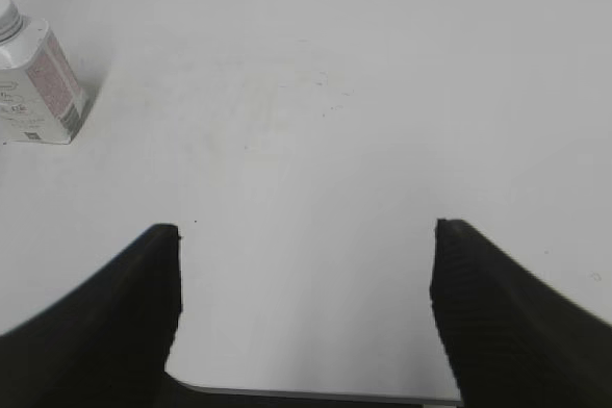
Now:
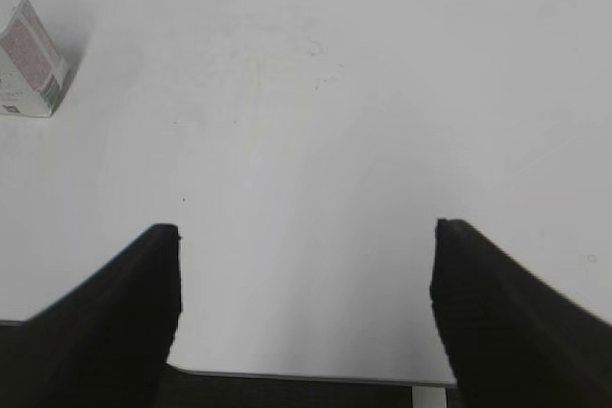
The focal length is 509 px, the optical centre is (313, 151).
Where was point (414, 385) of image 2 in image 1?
[424, 404]
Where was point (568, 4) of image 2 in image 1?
[565, 36]
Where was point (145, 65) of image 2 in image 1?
[159, 95]
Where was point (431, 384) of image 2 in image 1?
[439, 401]
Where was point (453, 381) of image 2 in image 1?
[458, 393]
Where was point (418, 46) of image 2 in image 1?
[421, 75]
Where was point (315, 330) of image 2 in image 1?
[322, 347]
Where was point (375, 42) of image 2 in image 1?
[378, 72]
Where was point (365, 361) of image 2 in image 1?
[372, 378]
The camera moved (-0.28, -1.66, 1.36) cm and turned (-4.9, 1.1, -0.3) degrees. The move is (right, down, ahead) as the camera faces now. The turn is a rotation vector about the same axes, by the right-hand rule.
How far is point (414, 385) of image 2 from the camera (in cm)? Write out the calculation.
Match in image 1: (424, 404)
Lens distortion: small
Corrected for the turn = (424, 404) rotated by (4.9, -1.1, 0.3) degrees = (409, 351)
Shift in y = 351 − 385 = -34 px
Pixels from centre = 351 − 151 = 200 px
Depth = (focal length × move down − pixels from centre × move ahead) / shift = (509 × (-1.66) − 200 × 1.36) / (-34) = (-844.94 − 272) / (-34) = -1116.94 / (-34) = 32.9 cm
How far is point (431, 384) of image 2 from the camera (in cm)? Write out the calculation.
Match in image 1: (439, 401)
Lens distortion: small
Corrected for the turn = (439, 401) rotated by (4.9, -1.1, 0.3) degrees = (423, 349)
Shift in y = 349 − 384 = -35 px
Pixels from centre = 349 − 151 = 198 px
Depth = (focal length × move down − pixels from centre × move ahead) / shift = (509 × (-1.66) − 198 × 1.36) / (-35) = (-844.94 − 269.28) / (-35) = -1114.22 / (-35) = 31.8 cm
